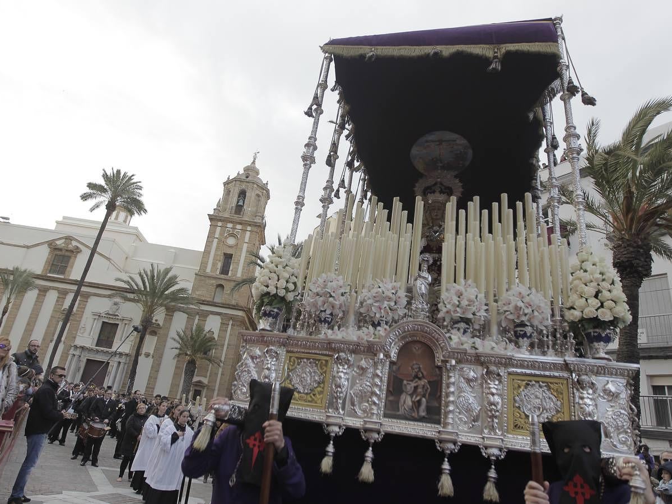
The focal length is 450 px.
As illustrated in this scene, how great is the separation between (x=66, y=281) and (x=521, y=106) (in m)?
42.6

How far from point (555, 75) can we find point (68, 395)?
18.5 m

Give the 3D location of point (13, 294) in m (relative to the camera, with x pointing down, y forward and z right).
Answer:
(3.47, 36.73, -26.44)

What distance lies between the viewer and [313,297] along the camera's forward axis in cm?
506

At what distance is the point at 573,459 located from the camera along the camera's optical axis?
2933mm

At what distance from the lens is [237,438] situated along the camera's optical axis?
136 inches

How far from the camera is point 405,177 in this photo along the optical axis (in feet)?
27.4

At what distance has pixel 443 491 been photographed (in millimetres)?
4128

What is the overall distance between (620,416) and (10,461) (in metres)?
12.3

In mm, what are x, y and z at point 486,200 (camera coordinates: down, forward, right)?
(-924, 8198, 2709)

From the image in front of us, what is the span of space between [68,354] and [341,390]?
1562 inches

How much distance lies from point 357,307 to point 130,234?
4915 centimetres

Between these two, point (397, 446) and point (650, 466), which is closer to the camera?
point (397, 446)

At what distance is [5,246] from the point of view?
41.5 m

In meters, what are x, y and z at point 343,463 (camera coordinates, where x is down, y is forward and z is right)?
(2.25, 4.83, 0.07)

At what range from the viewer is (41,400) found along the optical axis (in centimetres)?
682

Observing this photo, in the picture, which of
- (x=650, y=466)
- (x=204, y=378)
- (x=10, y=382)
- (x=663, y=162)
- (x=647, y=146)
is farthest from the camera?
(x=204, y=378)

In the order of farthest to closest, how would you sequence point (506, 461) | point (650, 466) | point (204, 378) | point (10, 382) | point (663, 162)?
point (204, 378) → point (663, 162) → point (650, 466) → point (10, 382) → point (506, 461)

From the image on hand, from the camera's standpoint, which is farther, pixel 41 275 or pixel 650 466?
pixel 41 275

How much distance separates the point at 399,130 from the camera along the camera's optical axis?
25.6 feet

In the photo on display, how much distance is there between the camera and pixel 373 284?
16.8ft

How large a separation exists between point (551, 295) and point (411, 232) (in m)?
1.78

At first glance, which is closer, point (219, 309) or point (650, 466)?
point (650, 466)
